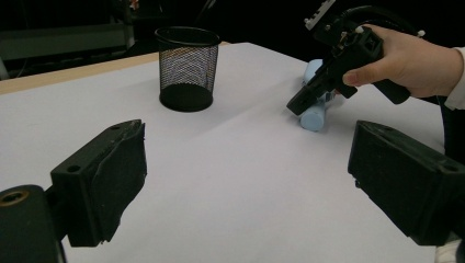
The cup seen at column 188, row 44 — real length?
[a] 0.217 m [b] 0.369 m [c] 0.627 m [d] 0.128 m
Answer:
[d]
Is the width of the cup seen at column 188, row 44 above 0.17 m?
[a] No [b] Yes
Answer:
[a]
